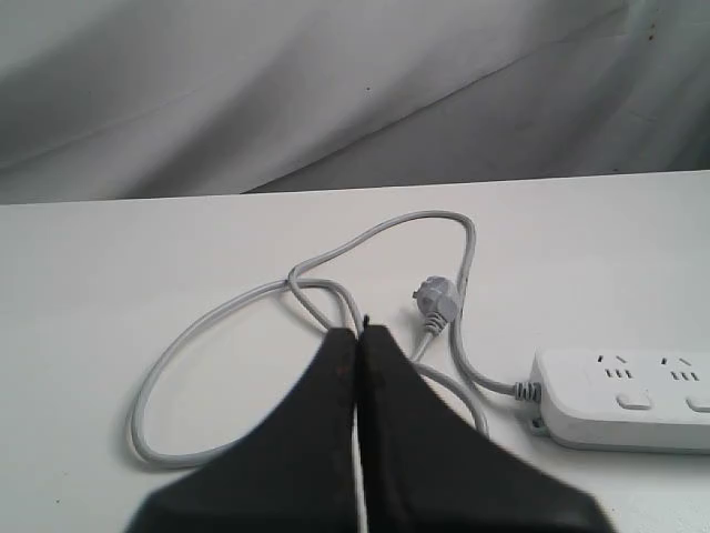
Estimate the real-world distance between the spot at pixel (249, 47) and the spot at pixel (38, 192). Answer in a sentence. The straight-line distance between the spot at pixel (249, 47) and the spot at pixel (38, 192) is 34.8 cm.
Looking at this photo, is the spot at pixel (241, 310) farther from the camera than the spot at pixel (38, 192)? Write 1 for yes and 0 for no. 0
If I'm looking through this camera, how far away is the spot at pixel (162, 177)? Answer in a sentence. From the viewpoint of this photo, the spot at pixel (162, 177) is 78.1 cm away.
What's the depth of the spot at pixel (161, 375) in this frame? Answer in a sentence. From the lens, the spot at pixel (161, 375) is about 38.2 cm away.
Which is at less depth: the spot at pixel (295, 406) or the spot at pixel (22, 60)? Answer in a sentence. For the spot at pixel (295, 406) versus the spot at pixel (22, 60), closer to the camera is the spot at pixel (295, 406).
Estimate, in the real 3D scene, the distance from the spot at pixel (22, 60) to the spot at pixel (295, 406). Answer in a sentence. The straight-line distance between the spot at pixel (22, 60) and the spot at pixel (295, 406) is 75.0 cm.
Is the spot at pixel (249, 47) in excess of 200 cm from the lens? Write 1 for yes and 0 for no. 0
